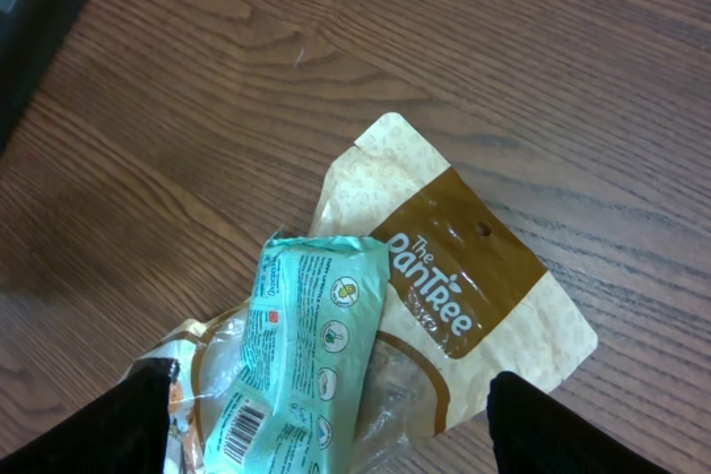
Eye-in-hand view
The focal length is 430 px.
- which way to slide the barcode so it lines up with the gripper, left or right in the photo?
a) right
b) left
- a
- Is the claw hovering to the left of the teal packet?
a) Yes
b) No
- b
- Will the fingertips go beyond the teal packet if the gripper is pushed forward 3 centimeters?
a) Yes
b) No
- b
